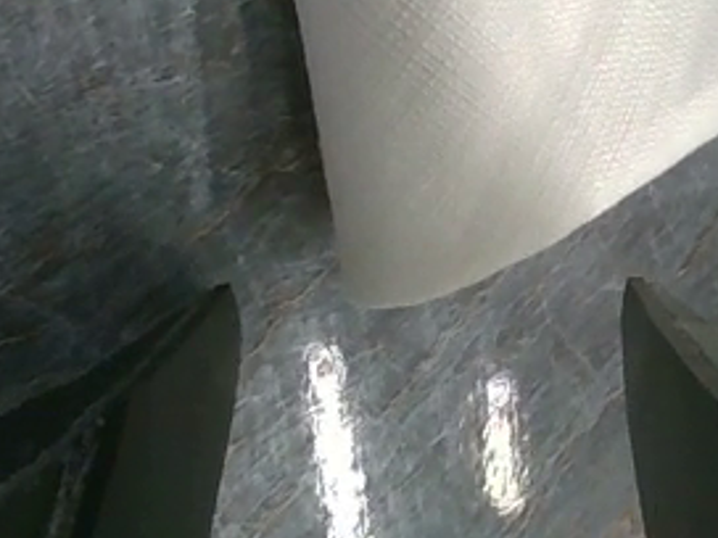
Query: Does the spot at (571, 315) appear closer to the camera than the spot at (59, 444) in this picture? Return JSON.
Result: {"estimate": false}
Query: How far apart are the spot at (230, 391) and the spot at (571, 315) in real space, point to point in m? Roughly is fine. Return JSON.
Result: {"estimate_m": 0.10}
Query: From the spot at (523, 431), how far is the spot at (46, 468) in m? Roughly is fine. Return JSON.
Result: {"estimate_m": 0.15}
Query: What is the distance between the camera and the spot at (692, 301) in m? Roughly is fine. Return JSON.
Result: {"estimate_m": 0.26}
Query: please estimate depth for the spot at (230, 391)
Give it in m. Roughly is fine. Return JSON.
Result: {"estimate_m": 0.15}
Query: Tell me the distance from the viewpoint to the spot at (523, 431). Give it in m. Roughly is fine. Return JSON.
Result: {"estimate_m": 0.22}
